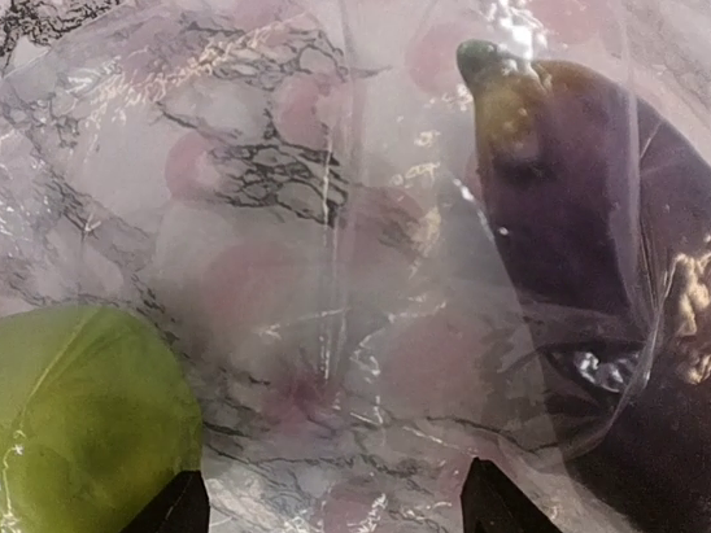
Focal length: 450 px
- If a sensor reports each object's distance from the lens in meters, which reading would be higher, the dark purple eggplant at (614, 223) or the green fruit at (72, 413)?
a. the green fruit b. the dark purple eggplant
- b
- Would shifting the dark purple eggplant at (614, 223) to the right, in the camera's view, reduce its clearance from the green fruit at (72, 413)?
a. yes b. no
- b
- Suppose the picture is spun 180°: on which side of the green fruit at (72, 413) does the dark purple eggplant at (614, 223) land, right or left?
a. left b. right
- a
